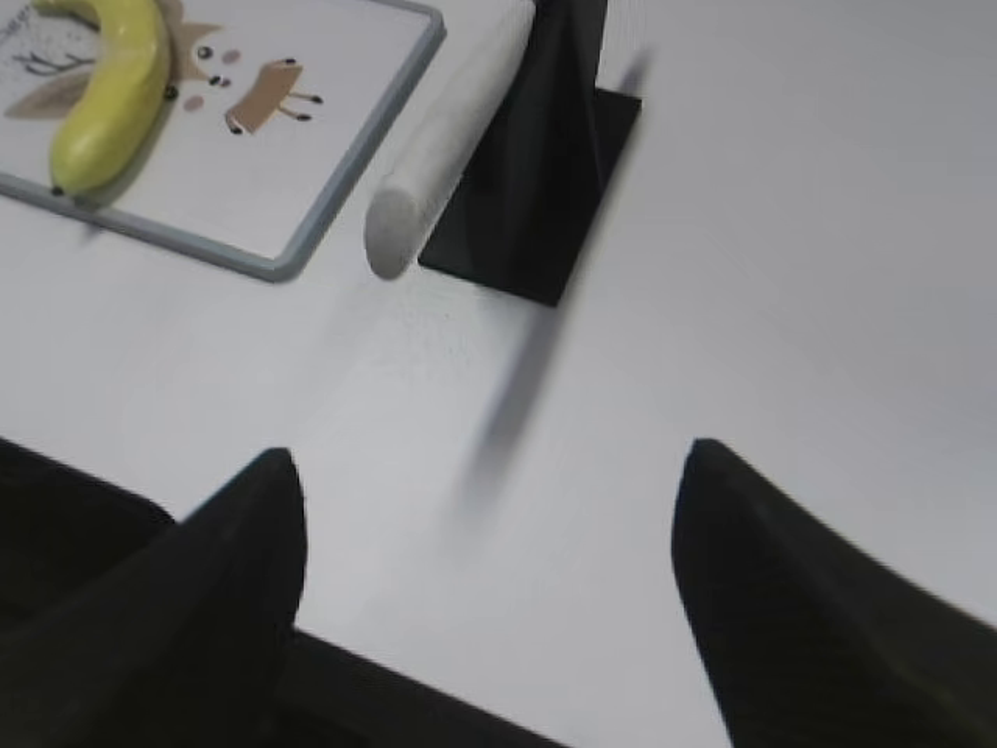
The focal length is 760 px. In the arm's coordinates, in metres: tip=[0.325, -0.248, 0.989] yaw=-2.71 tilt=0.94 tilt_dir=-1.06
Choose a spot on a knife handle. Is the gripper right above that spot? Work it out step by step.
Knife handle: pixel (444, 148)
Spot straight below the gripper: (544, 668)
Error right in the image ≈ -0.021 m
Error up in the image ≈ 0.141 m
Image right, in the arm's axes = (cos(yaw), sin(yaw)) = (cos(-2.71), sin(-2.71)) = (-0.908, -0.418)
Image up, in the arm's axes = (-sin(yaw), cos(yaw)) = (0.418, -0.908)
Move = error right * image right + error up * image up = -0.021 * (-0.908, -0.418) + 0.141 * (0.418, -0.908) = (0.078, -0.119) m
Target = tip + move = (0.325, -0.248) + (0.078, -0.119) = (0.403, -0.367) m
Distance to move = sqrt(0.078^2 + (-0.119)^2) = 0.142 m
Lined up (within 0.02 m)? 0.142 >= 0.02, so no
